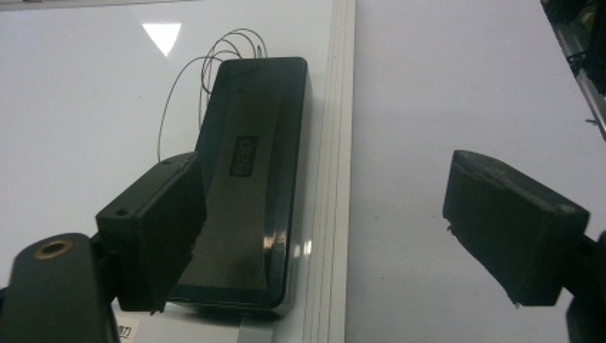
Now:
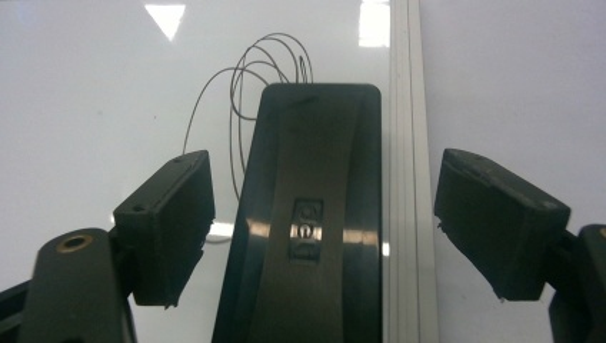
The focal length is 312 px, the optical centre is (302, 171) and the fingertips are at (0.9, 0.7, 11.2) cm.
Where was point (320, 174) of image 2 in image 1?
[257, 120]
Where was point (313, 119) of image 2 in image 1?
[255, 83]
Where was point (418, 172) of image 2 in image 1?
[342, 138]
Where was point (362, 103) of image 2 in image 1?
[293, 70]
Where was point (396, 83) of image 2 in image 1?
[332, 62]
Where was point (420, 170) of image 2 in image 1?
[344, 138]
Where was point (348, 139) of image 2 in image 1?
[280, 95]
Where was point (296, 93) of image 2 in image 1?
[244, 65]
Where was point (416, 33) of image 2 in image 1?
[351, 24]
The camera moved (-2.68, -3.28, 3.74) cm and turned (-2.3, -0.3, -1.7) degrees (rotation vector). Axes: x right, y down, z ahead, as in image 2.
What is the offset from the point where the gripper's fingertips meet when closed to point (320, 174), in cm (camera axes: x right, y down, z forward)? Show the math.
In image 1: (257, 120)
Lens distortion: small
With the camera's turn undone = (257, 120) rotated by (2.3, 0.3, 1.7) degrees = (260, 106)
Parallax in y = 106 - 174 = -68 px
Pixels from centre = 106 - 171 = -65 px
Depth = (focal length * move down - pixels from centre * move ahead) / parallax = (312 * (-3.28) - (-65) * 3.74) / (-68) = (-1023.36 - (-243.1)) / (-68) = -780.26 / (-68) = 11.5 cm
Right of the camera = (x - centre x) * depth / focal length = (320 - 302) * 11.5 / 312 = 0.7 cm
Down from the camera = (y - centre y) * depth / focal length = (174 - 171) * 11.5 / 312 = 0.1 cm
Offset = (right, down, depth) - fingertips = (0.7, 0.1, 11.5) - (0.9, 0.7, 11.2) = (-0.2, -0.6, 0.3) cm
Between the fingers? yes
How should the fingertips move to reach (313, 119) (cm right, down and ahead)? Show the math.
In image 1: (255, 83)
Lens distortion: small
With the camera's turn undone = (255, 83) rotated by (2.3, 0.3, 1.7) degrees = (259, 68)
Parallax in x = 259 - 313 = -54 px
Pixels from centre = 259 - 302 = -43 px
Depth = (focal length * move right - pixels from centre * move ahead) / parallax = (312 * (-2.68) - (-43) * 3.74) / (-54) = (-836.16 - (-160.82)) / (-54) = -675.34 / (-54) = 12.5 cm
Right of the camera = (x - centre x) * depth / focal length = (313 - 302) * 12.5 / 312 = 0.4 cm
Down from the camera = (y - centre y) * depth / focal length = (119 - 171) * 12.5 / 312 = -2.1 cm
Offset = (right, down, depth) - fingertips = (0.4, -2.1, 12.5) - (0.9, 0.7, 11.2) = (-0.5, -2.8, 1.3) cm
Between the fingers? no
